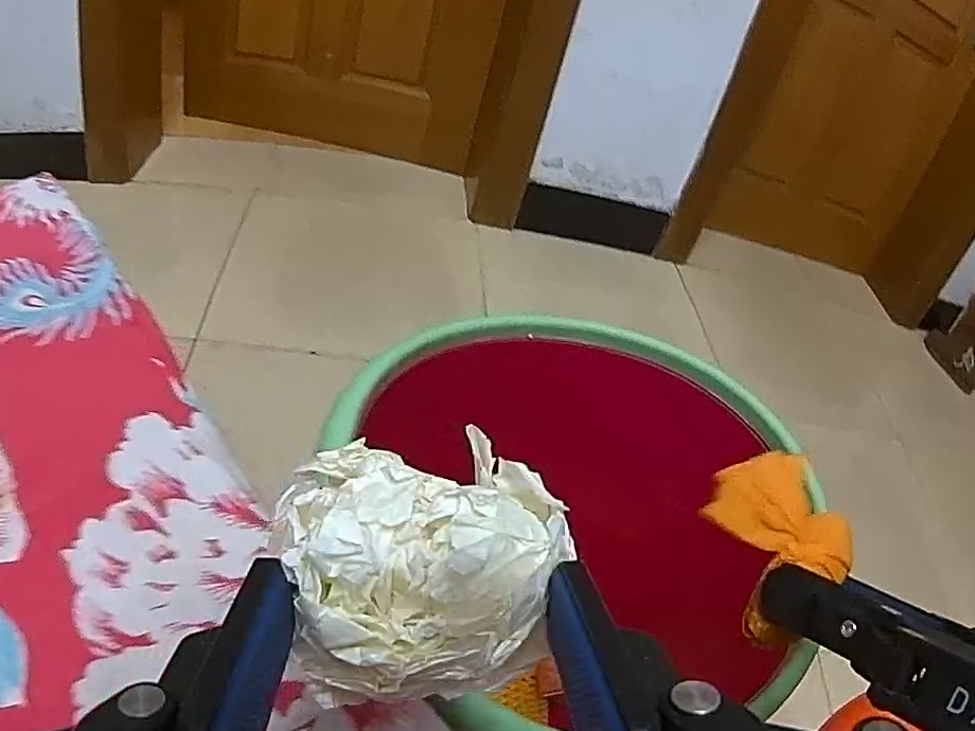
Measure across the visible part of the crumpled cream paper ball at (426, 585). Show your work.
True size ≈ 4.7 cm
Opposite edges: (414, 467), (439, 696)
Size in pixels = √((439 - 414)² + (696 - 467)²) = 230 px
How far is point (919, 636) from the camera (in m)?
0.114
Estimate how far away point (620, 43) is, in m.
1.098
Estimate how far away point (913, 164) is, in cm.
142.2
